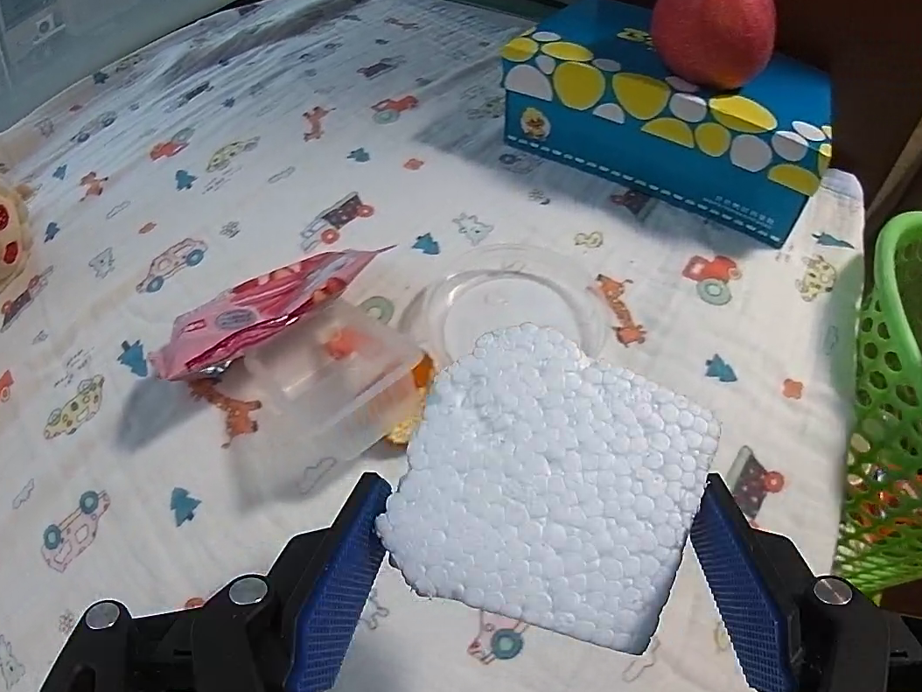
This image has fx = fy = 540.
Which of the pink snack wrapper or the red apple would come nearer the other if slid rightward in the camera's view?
the pink snack wrapper
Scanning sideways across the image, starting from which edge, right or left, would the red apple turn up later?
left
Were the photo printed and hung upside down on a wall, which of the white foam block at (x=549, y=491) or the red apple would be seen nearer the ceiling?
the white foam block
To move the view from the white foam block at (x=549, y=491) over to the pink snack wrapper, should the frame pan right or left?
left
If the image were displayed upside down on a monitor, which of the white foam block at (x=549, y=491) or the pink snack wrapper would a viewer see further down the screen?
the pink snack wrapper
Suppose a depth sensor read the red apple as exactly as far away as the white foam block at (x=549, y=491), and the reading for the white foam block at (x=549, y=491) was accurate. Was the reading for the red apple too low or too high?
too low
